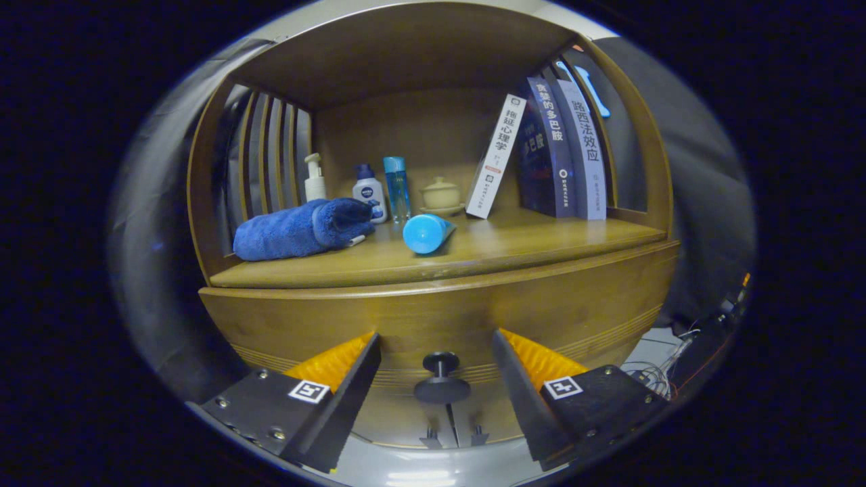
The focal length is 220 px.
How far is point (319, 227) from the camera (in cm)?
20.1
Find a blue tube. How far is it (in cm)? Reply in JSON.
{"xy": [425, 234], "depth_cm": 16.9}
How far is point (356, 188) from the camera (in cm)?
39.9
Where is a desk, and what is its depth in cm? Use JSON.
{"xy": [541, 244], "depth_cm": 17.0}
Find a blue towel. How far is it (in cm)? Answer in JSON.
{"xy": [298, 230], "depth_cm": 19.9}
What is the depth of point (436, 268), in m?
0.15
